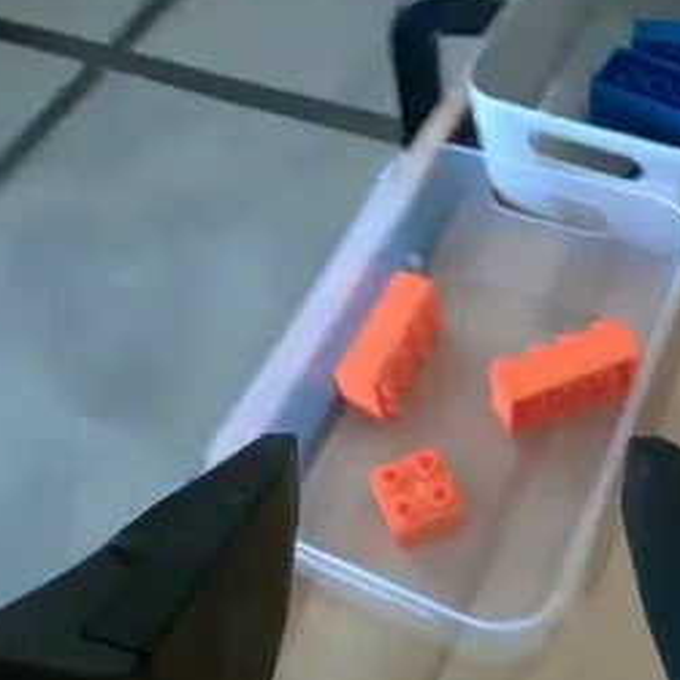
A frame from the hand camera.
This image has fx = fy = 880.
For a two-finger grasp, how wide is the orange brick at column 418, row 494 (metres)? The orange brick at column 418, row 494: about 0.031m.
